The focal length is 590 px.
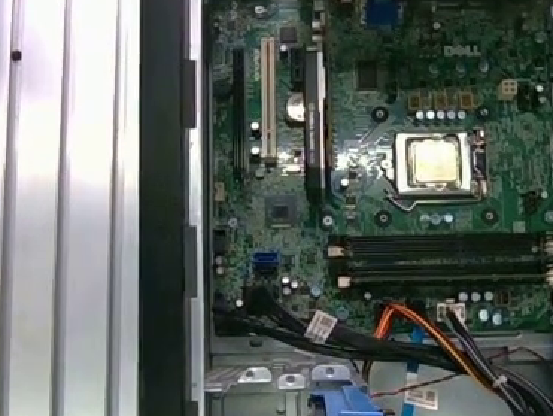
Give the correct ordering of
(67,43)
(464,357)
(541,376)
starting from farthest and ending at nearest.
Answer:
(67,43) → (541,376) → (464,357)

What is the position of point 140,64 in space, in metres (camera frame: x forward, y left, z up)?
(0.278, 0.060, 0.063)

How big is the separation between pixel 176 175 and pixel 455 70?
0.851 feet

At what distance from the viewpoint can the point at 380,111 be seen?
0.435 metres

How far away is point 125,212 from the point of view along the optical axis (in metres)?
0.452

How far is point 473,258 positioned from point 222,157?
0.191m

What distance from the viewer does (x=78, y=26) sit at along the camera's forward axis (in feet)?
1.589

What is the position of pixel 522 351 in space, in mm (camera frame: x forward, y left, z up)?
(402, -176, -102)

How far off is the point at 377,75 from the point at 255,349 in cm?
21.8

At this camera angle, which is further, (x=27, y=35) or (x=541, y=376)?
(x=27, y=35)

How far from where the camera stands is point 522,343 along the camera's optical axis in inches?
15.86

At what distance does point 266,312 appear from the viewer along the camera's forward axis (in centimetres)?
36.5

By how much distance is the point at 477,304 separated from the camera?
39.7cm

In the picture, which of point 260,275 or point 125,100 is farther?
point 125,100

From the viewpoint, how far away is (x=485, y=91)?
434 millimetres

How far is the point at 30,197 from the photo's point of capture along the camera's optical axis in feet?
1.505

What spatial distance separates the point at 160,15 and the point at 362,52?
20.2cm

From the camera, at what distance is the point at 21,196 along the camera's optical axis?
459 mm

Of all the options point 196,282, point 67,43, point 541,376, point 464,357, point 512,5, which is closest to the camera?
point 196,282

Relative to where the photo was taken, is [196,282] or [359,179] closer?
[196,282]

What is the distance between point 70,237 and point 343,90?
0.229 meters

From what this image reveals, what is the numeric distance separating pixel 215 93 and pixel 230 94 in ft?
0.036

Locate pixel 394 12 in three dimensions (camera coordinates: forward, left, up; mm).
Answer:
(440, -86, 141)
